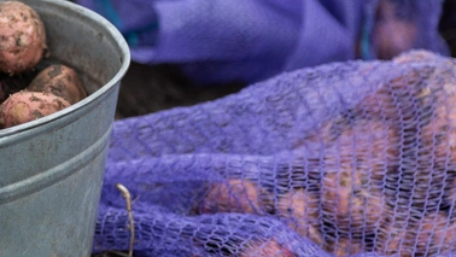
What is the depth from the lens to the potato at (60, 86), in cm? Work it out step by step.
Opposite edges: (33, 78), (86, 96)
True size parallel to the image plane ≈ 4.3 cm
Apparent size = √((86 - 33)² + (96 - 78)²) = 56 px
Focal length ≈ 1330 px
Distance from the camera = focal length × true size / apparent size = 1330 × 4.3 / 56 = 102.1 cm
